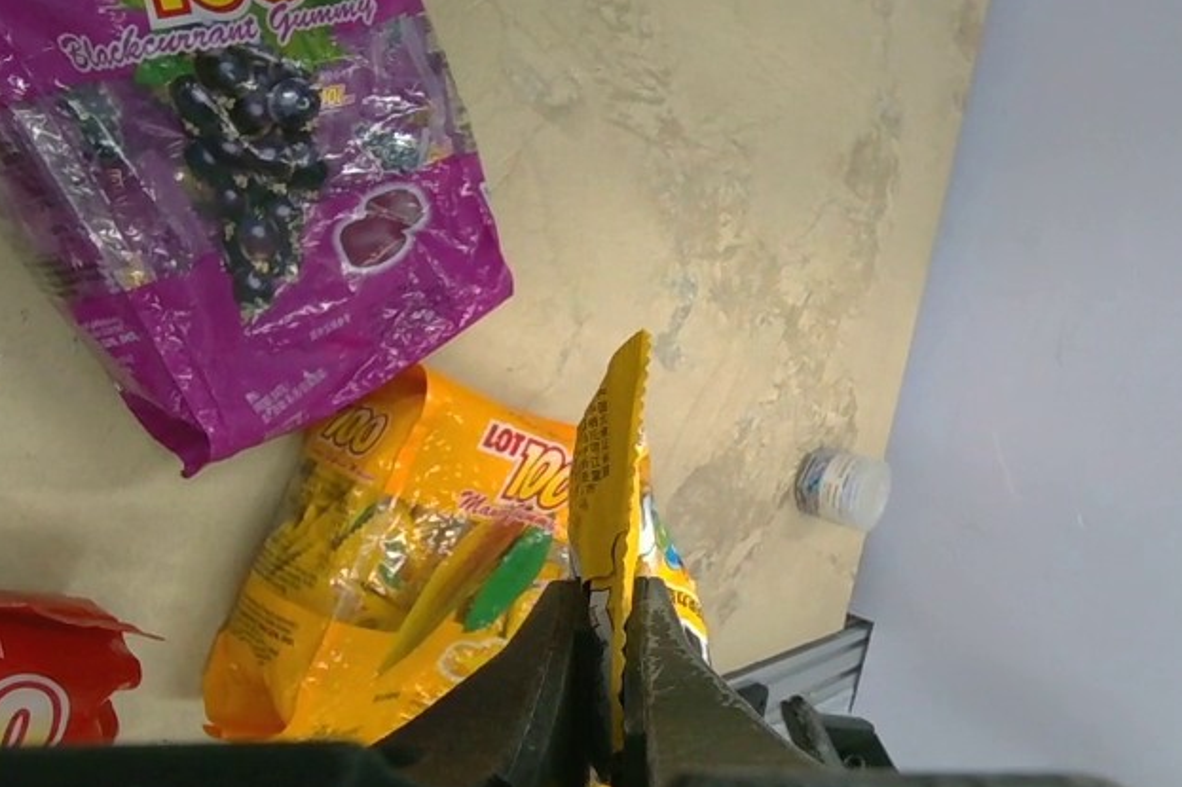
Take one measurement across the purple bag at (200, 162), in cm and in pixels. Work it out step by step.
Real span: about 14.0 cm
Edges: (20, 240), (442, 59)
Span in pixels = sqrt((442 - 20)^2 + (240 - 59)^2) = 459 px
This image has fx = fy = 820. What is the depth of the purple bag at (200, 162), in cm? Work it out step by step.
Depth = focal length * real span / span in pixels = 820 * 14.0 / 459 = 25.0 cm
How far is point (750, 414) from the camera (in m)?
0.58
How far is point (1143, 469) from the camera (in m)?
0.67
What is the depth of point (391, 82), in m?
0.27
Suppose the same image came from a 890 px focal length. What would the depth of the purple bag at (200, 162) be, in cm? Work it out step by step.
Depth = focal length * real span / span in pixels = 890 * 14.0 / 459 = 27.1 cm
